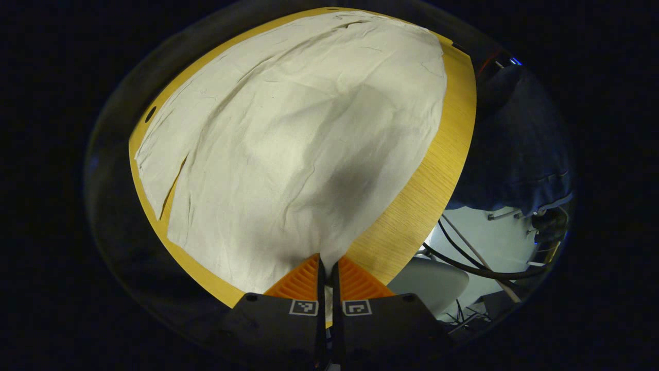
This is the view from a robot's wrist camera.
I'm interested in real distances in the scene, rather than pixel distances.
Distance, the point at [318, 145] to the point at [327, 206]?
Approximately 6.2 cm
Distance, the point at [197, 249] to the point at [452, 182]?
Approximately 31.6 cm
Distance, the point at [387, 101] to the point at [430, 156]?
Approximately 7.7 cm
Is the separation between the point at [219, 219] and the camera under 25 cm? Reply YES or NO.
YES
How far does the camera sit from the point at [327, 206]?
Approximately 14.1 cm
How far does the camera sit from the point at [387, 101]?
Approximately 14.1 cm
